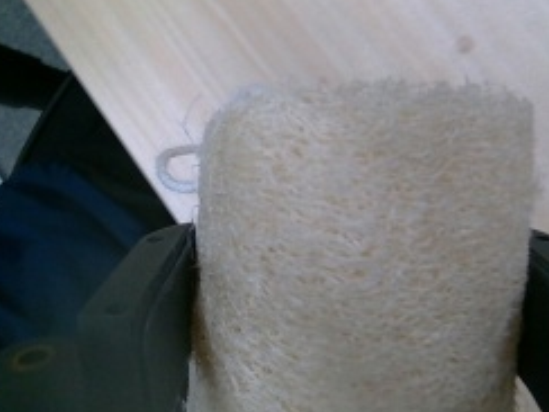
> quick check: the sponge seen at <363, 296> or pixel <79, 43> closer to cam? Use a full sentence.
In the depth comparison of the sponge seen at <363, 296> and pixel <79, 43>, the closer one is the sponge seen at <363, 296>.
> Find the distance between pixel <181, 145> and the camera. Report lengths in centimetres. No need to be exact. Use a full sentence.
From where the picture was taken, pixel <181, 145> is about 24 cm away.
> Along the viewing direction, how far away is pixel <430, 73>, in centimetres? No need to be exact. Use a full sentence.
The camera is separated from pixel <430, 73> by 19 cm.
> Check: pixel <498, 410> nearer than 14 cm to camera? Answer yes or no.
Yes
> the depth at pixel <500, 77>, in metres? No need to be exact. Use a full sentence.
The camera is separated from pixel <500, 77> by 0.17 m.
